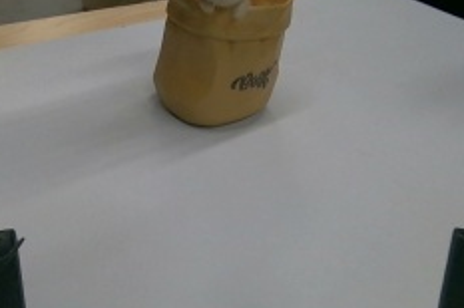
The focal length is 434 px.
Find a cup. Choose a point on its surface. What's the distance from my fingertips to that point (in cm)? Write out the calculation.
Where the fingertips would meet: at (222, 247), depth ≈ 11.4 cm
Cup: at (222, 56), depth ≈ 25.5 cm
Ahead = object depth − fingertip depth = 25.5 − 11.4 = 14.1 cm
Right of the fingertips ≈ 1.2 cm
Down from the fingertips ≈ -10.4 cm
Total distance = √(ahead² + right² + down²) = √(14.1² + 1.2² + (-10.4)²) = 17.6 cm
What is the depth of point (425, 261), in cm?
22.3
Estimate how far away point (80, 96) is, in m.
0.31
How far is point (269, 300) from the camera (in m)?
0.20
